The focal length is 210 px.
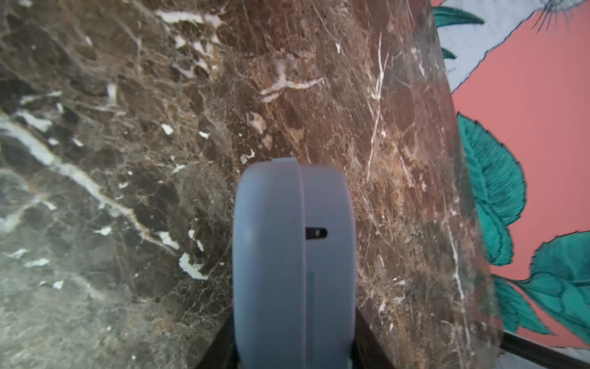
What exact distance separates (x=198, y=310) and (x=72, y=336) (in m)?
0.056

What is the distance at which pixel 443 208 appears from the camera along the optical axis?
329mm

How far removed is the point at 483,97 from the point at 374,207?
328mm

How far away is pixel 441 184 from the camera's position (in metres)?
0.326

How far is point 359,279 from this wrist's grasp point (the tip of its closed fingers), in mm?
139

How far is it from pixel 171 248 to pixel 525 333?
2.603 ft

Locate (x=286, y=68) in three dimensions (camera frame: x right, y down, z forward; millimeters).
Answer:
(-5, -93, 171)

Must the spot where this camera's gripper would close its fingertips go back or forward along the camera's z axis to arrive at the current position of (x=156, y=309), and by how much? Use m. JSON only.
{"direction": "forward", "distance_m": 0.022}

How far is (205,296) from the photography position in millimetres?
131

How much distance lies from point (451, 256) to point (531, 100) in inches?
10.33

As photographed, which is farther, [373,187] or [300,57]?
[373,187]

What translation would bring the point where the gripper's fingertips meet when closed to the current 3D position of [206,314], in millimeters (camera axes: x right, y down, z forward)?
(-55, 23, 36)

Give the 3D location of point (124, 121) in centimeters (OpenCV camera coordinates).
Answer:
(-9.1, -3.4, 11.1)

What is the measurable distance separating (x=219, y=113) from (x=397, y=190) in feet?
0.721

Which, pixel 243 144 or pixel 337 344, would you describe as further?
pixel 243 144

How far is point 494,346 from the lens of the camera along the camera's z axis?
449mm

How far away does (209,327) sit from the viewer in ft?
0.432

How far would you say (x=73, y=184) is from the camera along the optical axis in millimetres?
100

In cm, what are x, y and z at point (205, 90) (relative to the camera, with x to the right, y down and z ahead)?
(-5.7, -6.1, 13.5)

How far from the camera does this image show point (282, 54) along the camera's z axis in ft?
0.554

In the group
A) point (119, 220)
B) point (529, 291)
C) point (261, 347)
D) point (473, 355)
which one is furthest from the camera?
point (529, 291)

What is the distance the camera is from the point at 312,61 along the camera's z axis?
186mm

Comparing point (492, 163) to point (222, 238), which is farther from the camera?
point (492, 163)

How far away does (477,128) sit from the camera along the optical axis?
388 mm

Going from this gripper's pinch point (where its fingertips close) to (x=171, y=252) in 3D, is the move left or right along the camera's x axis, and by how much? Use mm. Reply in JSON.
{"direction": "left", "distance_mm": 72}

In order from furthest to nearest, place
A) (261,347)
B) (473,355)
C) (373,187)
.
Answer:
(473,355) → (373,187) → (261,347)

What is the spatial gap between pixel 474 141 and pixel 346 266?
48.6cm
